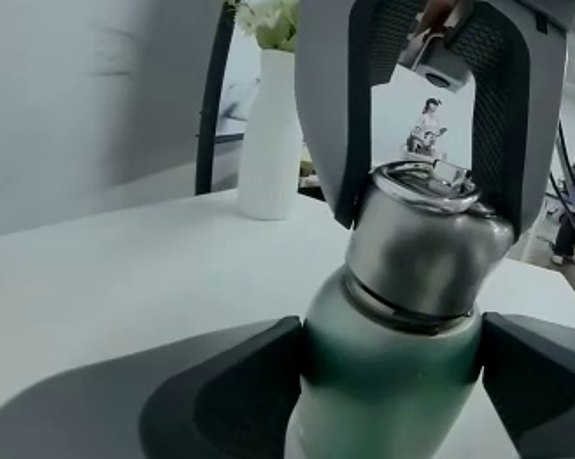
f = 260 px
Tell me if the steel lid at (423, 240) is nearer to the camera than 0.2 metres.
yes

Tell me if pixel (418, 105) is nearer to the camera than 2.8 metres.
no

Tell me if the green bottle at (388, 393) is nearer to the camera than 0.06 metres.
no

